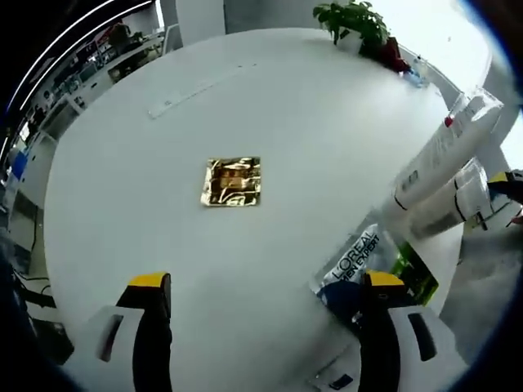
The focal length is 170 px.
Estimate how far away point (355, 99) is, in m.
0.29
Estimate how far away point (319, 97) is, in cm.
27.6
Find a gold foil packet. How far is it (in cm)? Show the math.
Location: (231, 185)
Endpoints: (204, 182), (260, 182)
Apparent size = 260 - 204 = 56 px
Real size ≈ 6.4 cm
Depth = focal length * real size / apparent size = 170 * 6.4 / 56 = 19.4 cm
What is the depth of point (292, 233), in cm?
16.6
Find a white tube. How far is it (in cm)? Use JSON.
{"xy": [413, 179], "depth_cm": 12.0}
